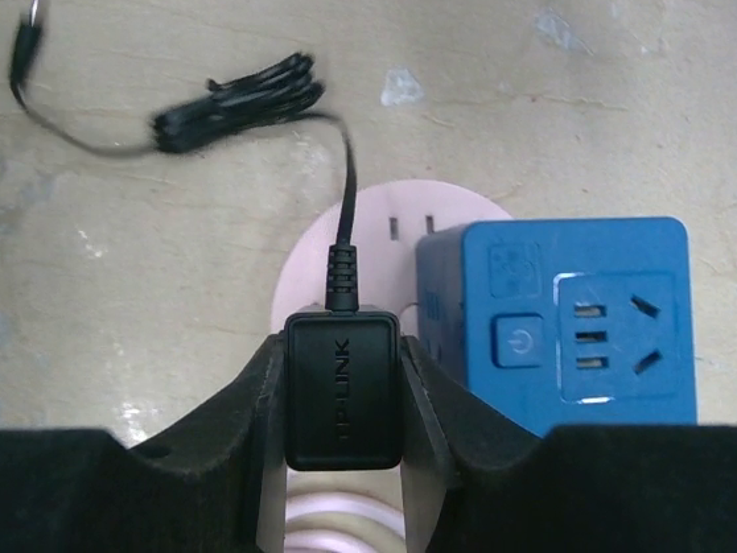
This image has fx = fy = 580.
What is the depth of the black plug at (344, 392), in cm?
12.3
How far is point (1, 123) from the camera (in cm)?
21.6
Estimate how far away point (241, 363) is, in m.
0.219
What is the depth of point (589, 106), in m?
0.236
